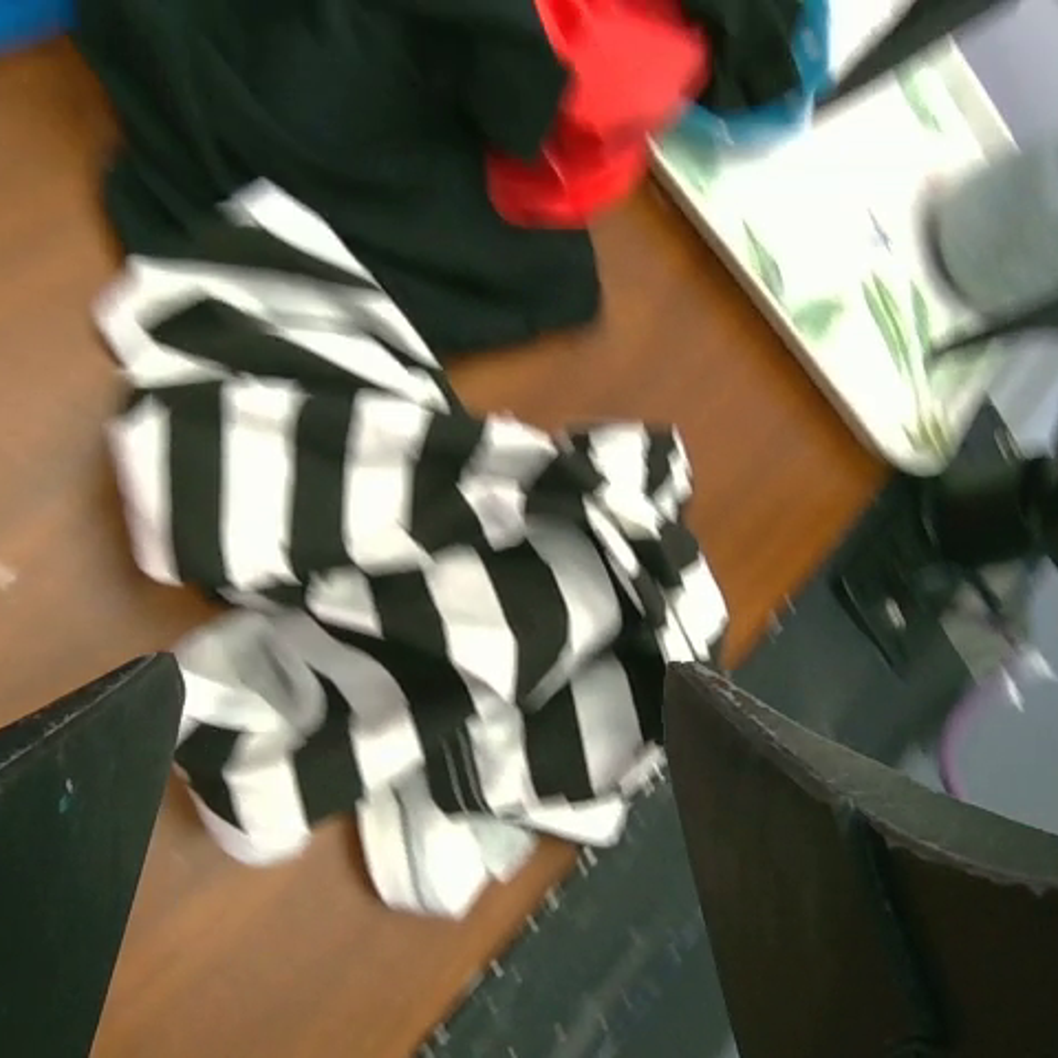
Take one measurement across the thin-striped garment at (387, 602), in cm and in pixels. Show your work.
True size ≈ 19.5 cm
Edges: (111, 432), (651, 766)
Size in pixels = √((651 − 111)² + (766 − 432)²) = 635 px
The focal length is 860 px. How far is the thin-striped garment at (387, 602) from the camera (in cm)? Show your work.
Distance from the camera = focal length × true size / size in pixels = 860 × 19.5 / 635 = 26.4 cm
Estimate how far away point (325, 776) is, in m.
0.255
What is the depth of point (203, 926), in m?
0.291
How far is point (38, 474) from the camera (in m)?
0.291
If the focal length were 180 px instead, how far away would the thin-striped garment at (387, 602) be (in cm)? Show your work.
Distance from the camera = focal length × true size / size in pixels = 180 × 19.5 / 635 = 5.5 cm
